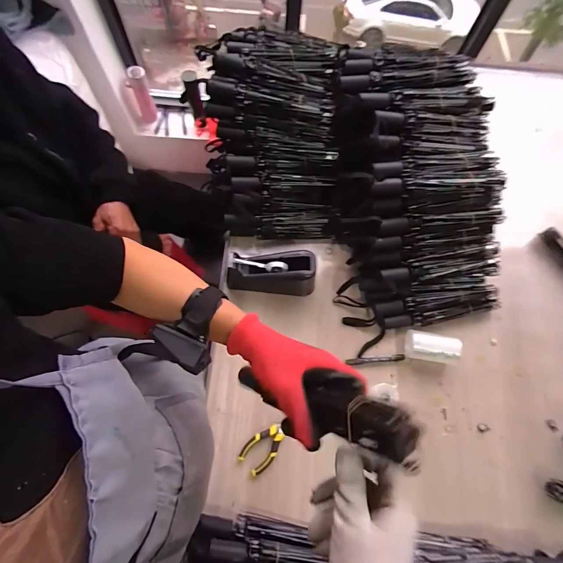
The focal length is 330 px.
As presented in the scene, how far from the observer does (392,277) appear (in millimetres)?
688

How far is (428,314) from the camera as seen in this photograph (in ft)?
2.42

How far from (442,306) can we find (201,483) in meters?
0.59

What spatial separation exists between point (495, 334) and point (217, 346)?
24.77 inches

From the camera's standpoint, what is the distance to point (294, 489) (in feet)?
2.09

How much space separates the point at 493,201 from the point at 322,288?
15.77 inches

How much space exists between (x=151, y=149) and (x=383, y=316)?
1277 millimetres

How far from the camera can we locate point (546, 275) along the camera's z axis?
32.83 inches

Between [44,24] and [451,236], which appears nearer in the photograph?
[451,236]

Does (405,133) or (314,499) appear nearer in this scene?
(314,499)

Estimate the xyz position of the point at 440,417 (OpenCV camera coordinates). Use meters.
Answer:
(0.336, 0.286, 0.702)

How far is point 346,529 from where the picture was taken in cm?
24.5

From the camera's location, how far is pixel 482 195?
684mm

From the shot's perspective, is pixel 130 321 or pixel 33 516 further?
pixel 130 321

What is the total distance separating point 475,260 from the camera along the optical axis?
72.8cm

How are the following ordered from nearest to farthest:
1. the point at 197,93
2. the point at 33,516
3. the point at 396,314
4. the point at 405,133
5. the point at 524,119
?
the point at 33,516, the point at 405,133, the point at 396,314, the point at 524,119, the point at 197,93

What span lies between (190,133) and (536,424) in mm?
1511

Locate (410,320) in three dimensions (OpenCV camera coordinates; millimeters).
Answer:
(288, 87, 743)

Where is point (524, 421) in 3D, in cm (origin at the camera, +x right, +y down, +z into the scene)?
(51.4, 29.5, 70.5)

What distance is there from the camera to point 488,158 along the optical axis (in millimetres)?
700

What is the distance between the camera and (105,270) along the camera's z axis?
41.6 centimetres

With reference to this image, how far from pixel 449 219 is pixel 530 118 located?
22.64 inches

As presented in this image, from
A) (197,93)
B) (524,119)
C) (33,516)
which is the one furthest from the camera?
(197,93)
